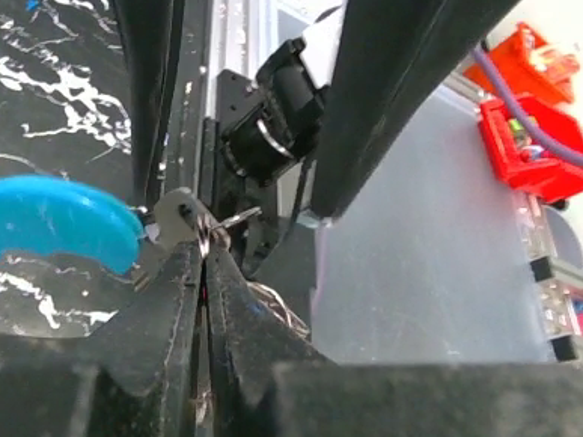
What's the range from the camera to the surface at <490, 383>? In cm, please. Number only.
3.6
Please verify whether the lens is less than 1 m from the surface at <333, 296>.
Yes.
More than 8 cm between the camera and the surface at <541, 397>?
No.
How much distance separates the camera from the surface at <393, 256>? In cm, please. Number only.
65.9
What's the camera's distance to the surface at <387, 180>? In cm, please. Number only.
71.3
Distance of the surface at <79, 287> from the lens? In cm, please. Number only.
40.8
